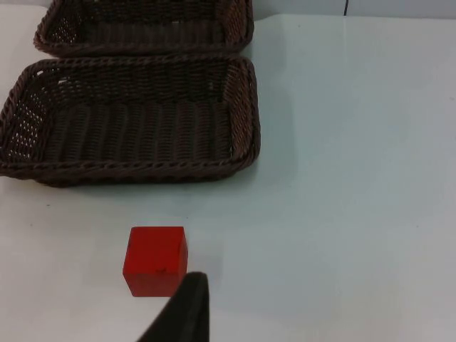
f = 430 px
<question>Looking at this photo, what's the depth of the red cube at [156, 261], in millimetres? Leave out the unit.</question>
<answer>382</answer>
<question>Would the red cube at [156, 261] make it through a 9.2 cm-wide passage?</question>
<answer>Yes.</answer>
